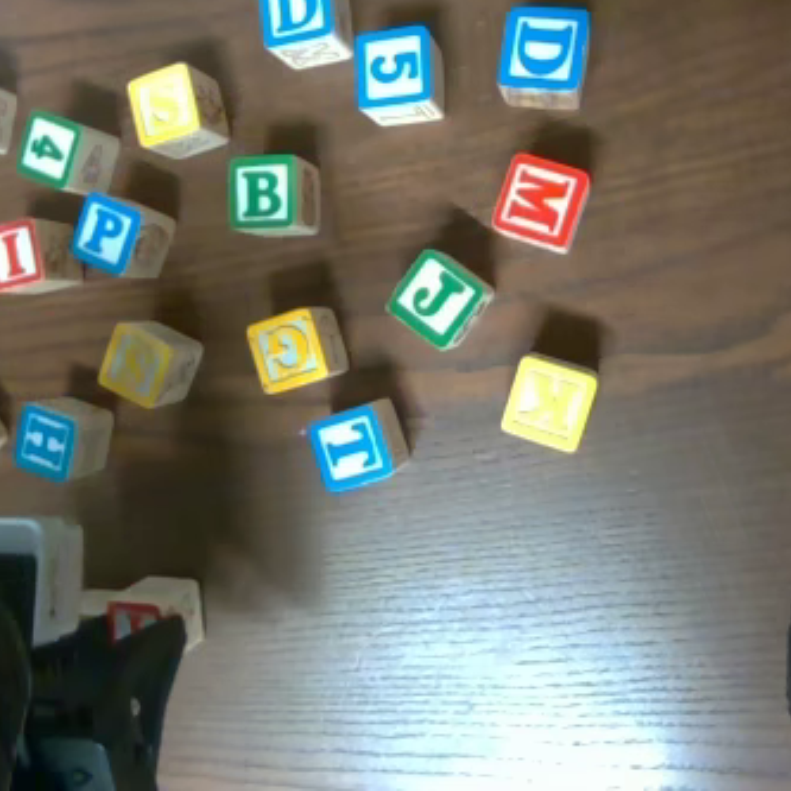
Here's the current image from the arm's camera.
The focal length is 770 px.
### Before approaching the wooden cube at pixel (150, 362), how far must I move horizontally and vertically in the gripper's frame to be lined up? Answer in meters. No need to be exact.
0.11 m left, 0.07 m down.

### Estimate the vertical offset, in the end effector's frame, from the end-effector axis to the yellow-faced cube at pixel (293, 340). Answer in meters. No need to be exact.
0.05 m down.

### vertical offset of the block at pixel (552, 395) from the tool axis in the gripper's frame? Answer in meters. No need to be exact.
0.06 m down.

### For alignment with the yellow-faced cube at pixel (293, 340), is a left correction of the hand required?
Yes.

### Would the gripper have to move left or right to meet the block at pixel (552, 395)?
Right.

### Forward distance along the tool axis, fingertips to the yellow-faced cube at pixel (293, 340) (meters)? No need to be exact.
About 0.22 m.

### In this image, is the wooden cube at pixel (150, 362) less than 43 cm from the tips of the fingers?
Yes.

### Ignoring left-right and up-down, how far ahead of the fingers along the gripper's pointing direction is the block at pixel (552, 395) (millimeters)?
About 190 mm.

